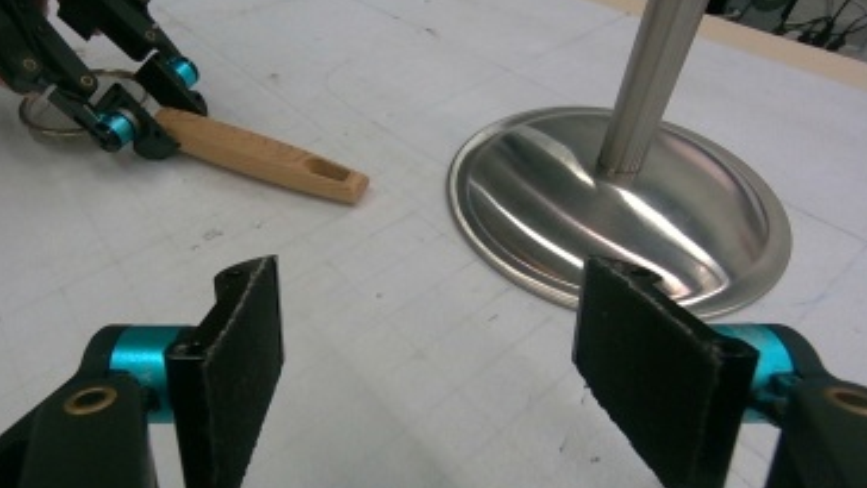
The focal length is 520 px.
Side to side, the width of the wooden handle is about 2.1 centimetres.
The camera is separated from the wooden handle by 25.0 centimetres.
